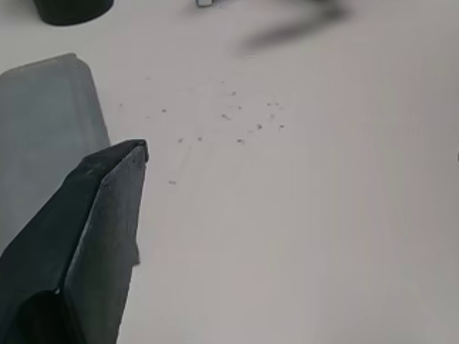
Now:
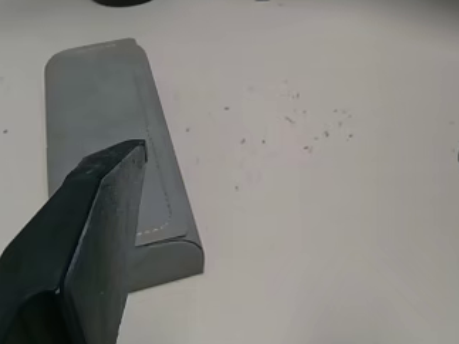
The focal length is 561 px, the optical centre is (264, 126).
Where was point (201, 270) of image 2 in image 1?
[137, 262]
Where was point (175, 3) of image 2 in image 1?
[121, 17]
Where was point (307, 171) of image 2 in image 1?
[241, 163]
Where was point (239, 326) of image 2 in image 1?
[172, 309]
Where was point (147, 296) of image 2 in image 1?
hidden
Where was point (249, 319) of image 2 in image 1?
[181, 302]
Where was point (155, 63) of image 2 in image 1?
[101, 75]
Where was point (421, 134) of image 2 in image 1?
[349, 119]
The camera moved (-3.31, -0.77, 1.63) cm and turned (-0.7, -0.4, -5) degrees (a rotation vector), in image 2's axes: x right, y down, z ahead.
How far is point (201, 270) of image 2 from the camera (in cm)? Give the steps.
In image 1: (137, 262)
Lens distortion: small
With the camera's turn undone = (137, 262) rotated by (0.7, 0.4, 5) degrees = (130, 243)
Shift in x = 130 − 201 = -71 px
Pixels from centre = 130 − 264 = -134 px
Depth = (focal length × move right − pixels from centre × move ahead) / shift = (561 × (-3.31) − (-134) × 1.63) / (-71) = (-1856.91 − (-218.42)) / (-71) = -1638.49 / (-71) = 23.1 cm
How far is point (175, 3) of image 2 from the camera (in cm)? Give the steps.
In image 1: (121, 17)
Lens distortion: small
With the camera's turn undone = (121, 17) rotated by (0.7, 0.4, 5) degrees = (135, -2)
Shift in x = 135 − 175 = -40 px
Pixels from centre = 135 − 264 = -129 px
Depth = (focal length × move right − pixels from centre × move ahead) / shift = (561 × (-3.31) − (-129) × 1.63) / (-40) = (-1856.91 − (-210.27)) / (-40) = -1646.64 / (-40) = 41.2 cm
